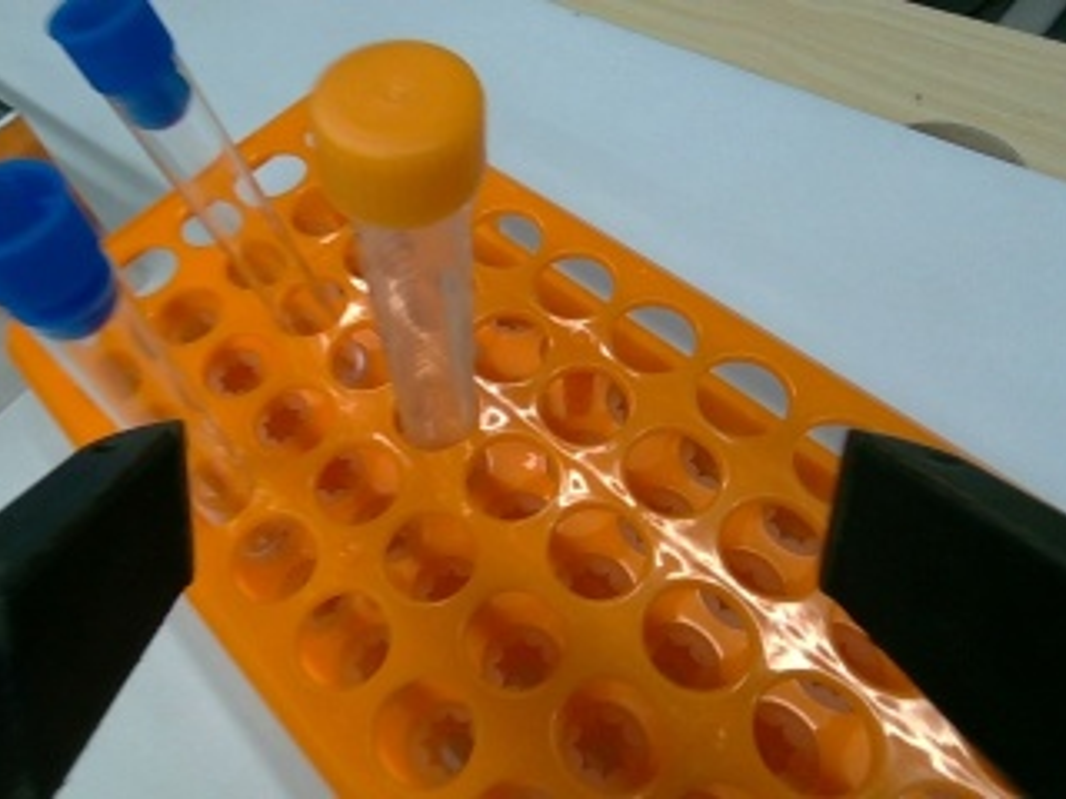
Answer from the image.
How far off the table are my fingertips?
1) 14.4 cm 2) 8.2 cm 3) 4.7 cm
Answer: 2
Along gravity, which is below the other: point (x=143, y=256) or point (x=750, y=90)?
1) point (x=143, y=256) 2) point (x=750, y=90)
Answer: 2
